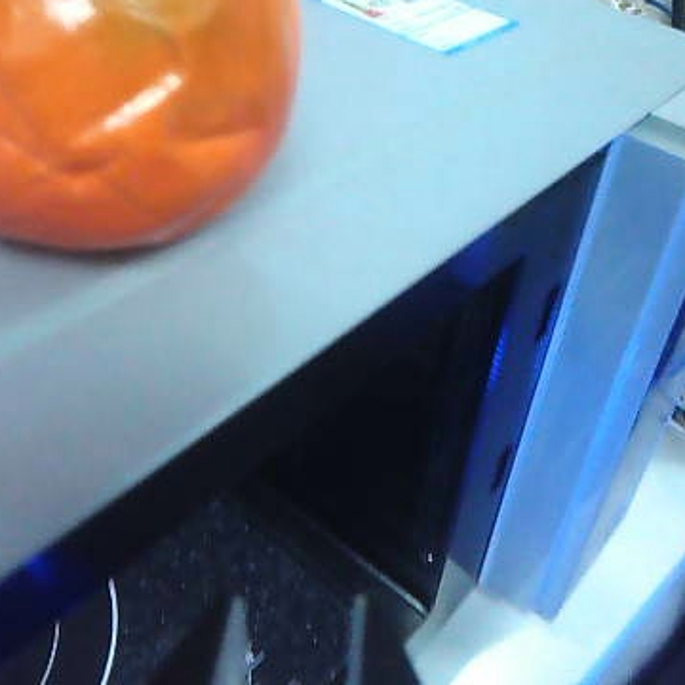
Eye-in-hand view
Question: to reach the glossy orange the gripper should move how much each direction in its frame
Answer: 1.5 inches left, then 1.9 inches up, then 2.5 inches forward.

